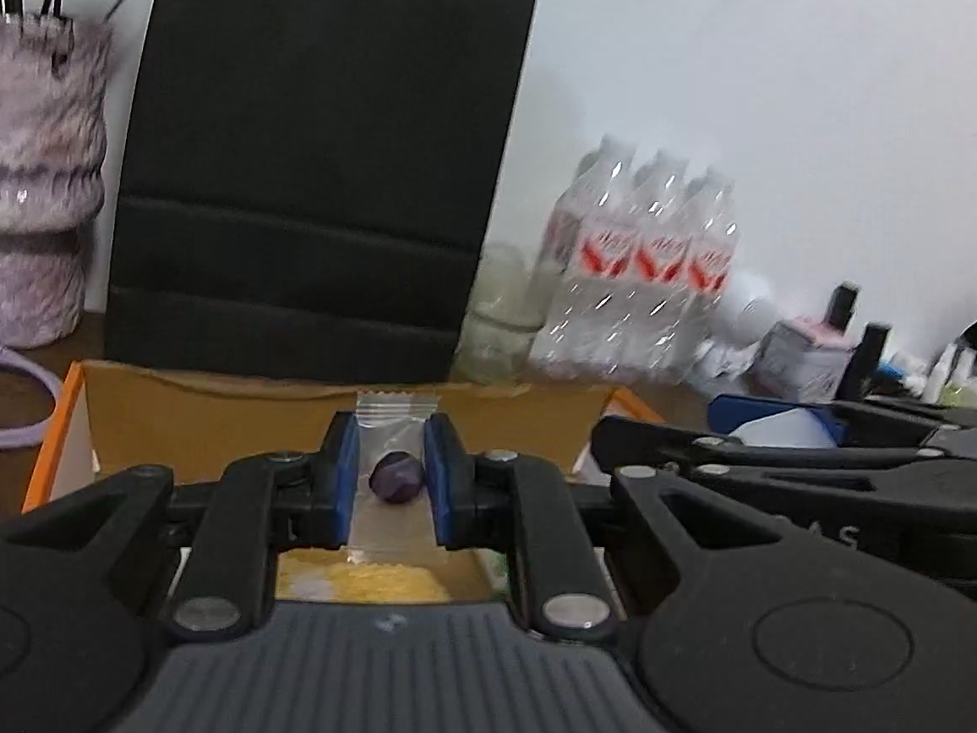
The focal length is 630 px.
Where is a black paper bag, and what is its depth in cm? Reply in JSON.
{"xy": [322, 163], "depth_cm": 41.7}
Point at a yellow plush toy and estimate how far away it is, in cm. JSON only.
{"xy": [373, 582], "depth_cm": 22.4}
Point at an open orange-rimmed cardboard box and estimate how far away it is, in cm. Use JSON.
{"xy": [195, 425], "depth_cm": 32.0}
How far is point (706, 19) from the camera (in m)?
0.54
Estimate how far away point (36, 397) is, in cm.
36.3
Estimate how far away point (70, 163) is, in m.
0.39
